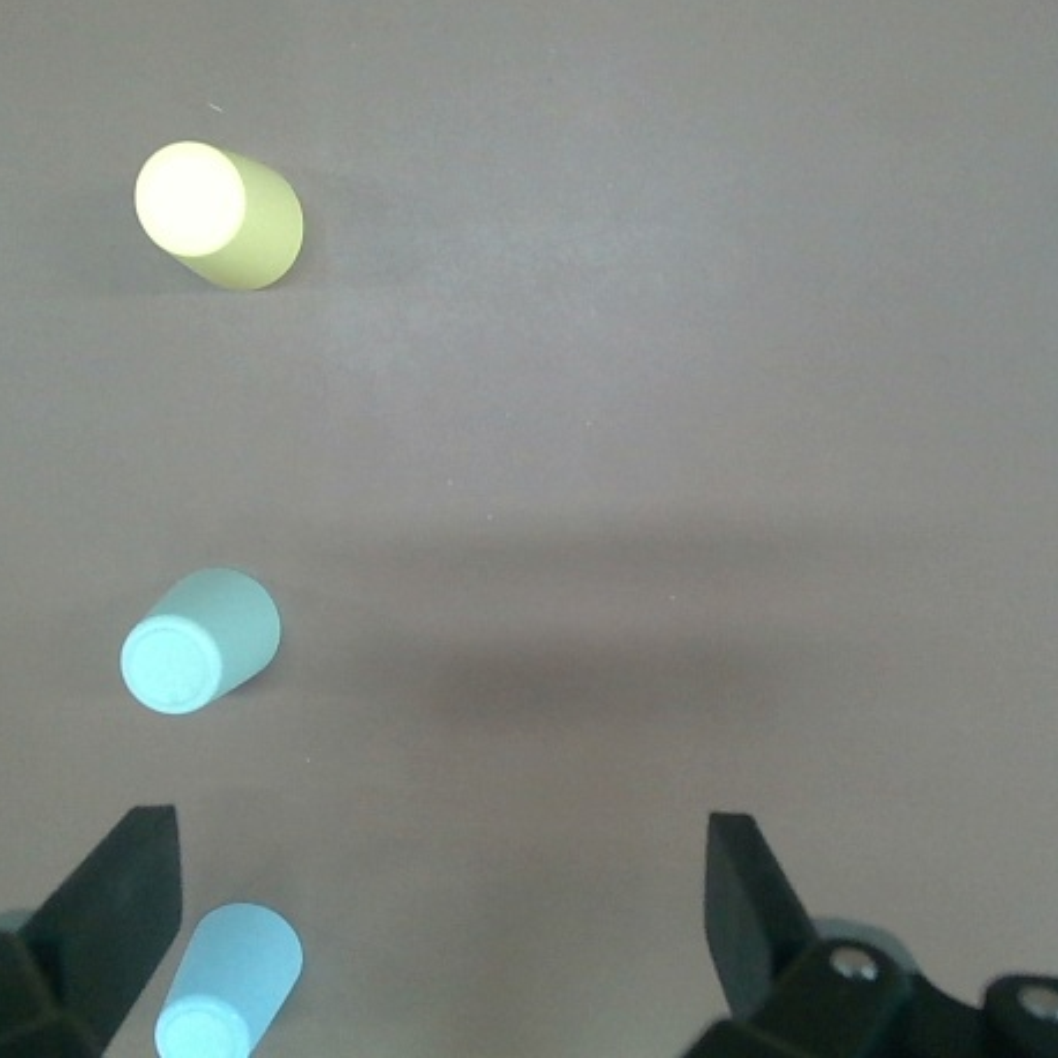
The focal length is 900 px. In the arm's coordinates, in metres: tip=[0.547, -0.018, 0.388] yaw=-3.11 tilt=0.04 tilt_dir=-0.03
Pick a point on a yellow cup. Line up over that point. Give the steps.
Yellow cup: at (215, 211)
Going straight down, the gripper lands at: (510, 531)
Error right in the image ≈ -0.144 m
Error up in the image ≈ 0.176 m
Image right, in the arm's axes = (cos(yaw), sin(yaw)) = (cos(-3.11), sin(-3.11)) = (-1.000, -0.032)
Image up, in the arm's axes = (-sin(yaw), cos(yaw)) = (0.032, -1.000)
Move = error right * image right + error up * image up = -0.144 * (-1.000, -0.032) + 0.176 * (0.032, -1.000) = (0.150, -0.171) m
Goal = tip + move = (0.547, -0.018) + (0.150, -0.171) = (0.697, -0.189) m
Distance to move = sqrt(0.150^2 + (-0.171)^2) = 0.227 m
Lined up before moving (within 0.02 m)? 0.227 >= 0.02, so no
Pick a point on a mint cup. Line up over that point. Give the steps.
Mint cup: at (197, 643)
Going straight down, the gripper lands at: (510, 531)
Error right in the image ≈ -0.167 m
Error up in the image ≈ -0.049 m
Image right, in the arm's axes = (cos(yaw), sin(yaw)) = (cos(-3.11), sin(-3.11)) = (-1.000, -0.032)
Image up, in the arm's axes = (-sin(yaw), cos(yaw)) = (0.032, -1.000)
Move = error right * image right + error up * image up = -0.167 * (-1.000, -0.032) + (-0.049) * (0.032, -1.000) = (0.165, 0.054) m
Goal = tip + move = (0.547, -0.018) + (0.165, 0.054) = (0.712, 0.036) m
Distance to move = sqrt(0.165^2 + 0.054^2) = 0.174 m
Lined up before moving (within 0.02 m)? 0.174 >= 0.02, so no
